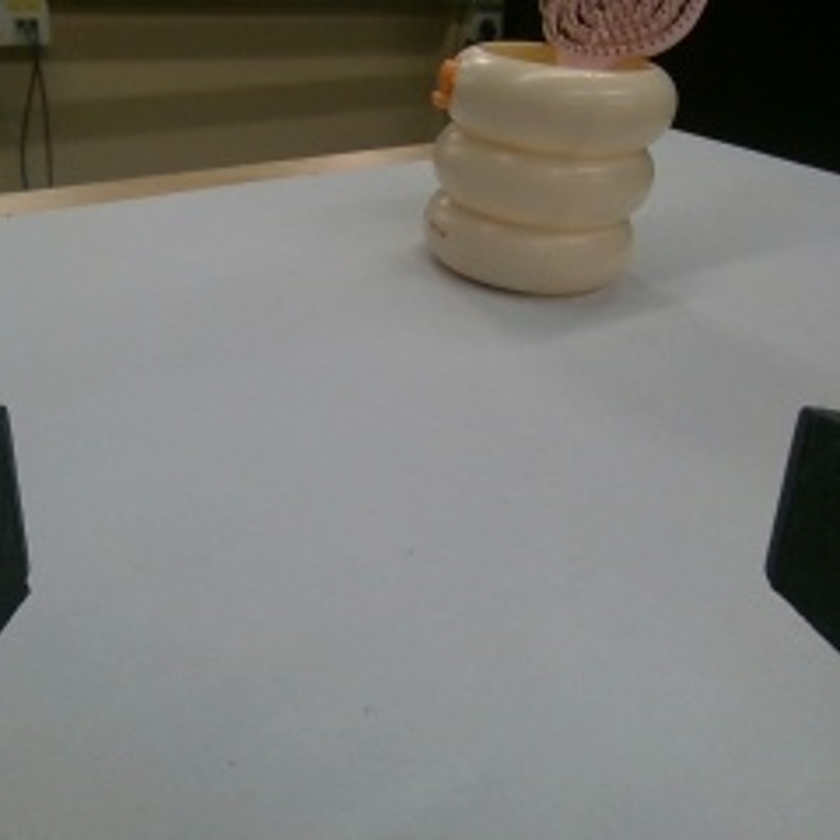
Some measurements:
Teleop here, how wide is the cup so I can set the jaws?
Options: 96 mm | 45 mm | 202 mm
96 mm

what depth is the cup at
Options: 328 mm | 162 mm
328 mm

